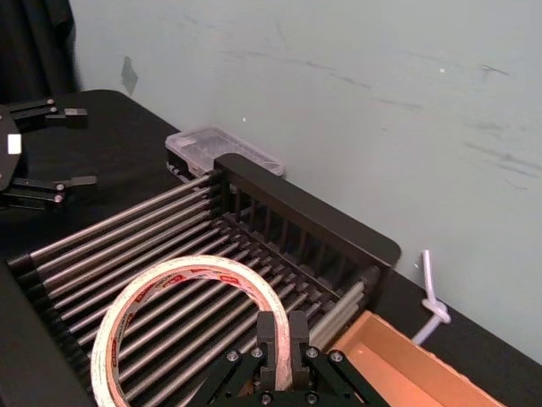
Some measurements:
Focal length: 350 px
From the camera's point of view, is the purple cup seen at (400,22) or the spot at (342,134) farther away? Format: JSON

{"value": null}

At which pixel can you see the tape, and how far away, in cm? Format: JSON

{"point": [186, 266], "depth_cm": 18.8}

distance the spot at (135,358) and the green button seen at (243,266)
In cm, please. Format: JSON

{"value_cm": null}

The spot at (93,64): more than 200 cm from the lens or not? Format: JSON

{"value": false}

